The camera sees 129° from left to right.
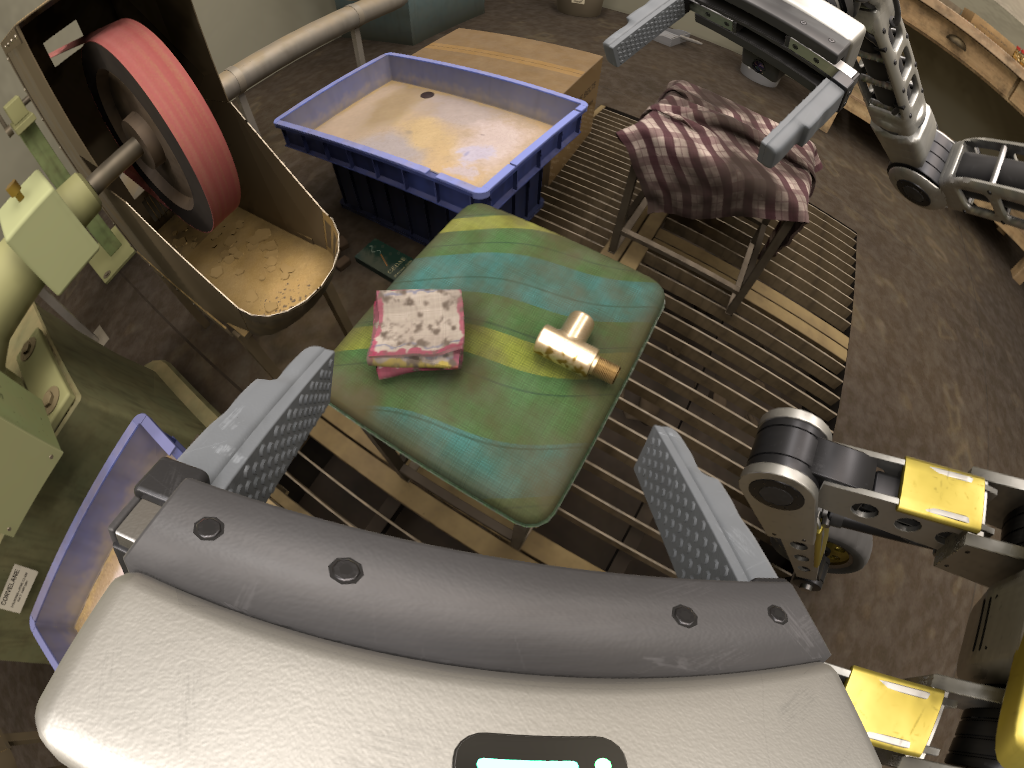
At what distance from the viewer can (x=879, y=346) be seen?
1.009 metres

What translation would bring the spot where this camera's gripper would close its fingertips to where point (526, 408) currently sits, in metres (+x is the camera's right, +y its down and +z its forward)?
(0.020, 0.014, 0.293)

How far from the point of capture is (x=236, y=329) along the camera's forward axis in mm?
627

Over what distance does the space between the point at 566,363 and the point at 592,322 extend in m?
0.056

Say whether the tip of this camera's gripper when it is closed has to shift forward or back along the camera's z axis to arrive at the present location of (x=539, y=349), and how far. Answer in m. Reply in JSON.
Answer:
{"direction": "forward", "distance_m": 0.299}

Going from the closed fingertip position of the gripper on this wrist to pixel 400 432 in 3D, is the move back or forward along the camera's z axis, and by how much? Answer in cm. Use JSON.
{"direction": "forward", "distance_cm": 28.0}

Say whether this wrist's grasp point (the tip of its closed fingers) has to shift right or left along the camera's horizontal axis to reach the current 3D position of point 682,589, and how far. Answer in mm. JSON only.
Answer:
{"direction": "right", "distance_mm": 34}

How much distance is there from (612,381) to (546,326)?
0.280 feet

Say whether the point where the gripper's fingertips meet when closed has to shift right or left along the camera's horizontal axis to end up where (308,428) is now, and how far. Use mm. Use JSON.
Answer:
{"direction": "left", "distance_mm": 55}

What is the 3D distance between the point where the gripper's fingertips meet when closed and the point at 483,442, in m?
0.281

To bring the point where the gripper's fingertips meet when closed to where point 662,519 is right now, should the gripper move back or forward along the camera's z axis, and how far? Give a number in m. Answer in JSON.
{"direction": "back", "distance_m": 0.021}

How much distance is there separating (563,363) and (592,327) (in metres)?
0.053

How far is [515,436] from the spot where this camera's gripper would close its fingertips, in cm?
28.3

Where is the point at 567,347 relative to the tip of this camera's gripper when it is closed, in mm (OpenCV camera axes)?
(60, -46, 289)

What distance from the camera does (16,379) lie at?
14.89 inches

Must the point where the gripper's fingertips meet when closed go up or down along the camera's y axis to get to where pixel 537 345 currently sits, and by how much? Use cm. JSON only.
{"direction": "up", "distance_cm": 4.8}

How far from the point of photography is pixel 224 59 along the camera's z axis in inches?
53.56

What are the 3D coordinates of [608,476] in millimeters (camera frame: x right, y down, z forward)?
(187, 179, 857)

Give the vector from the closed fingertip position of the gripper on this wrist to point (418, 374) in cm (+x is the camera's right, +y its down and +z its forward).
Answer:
(-8.9, -2.0, 30.7)

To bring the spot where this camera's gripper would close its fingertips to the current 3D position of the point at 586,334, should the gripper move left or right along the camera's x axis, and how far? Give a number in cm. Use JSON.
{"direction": "right", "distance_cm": 8.2}
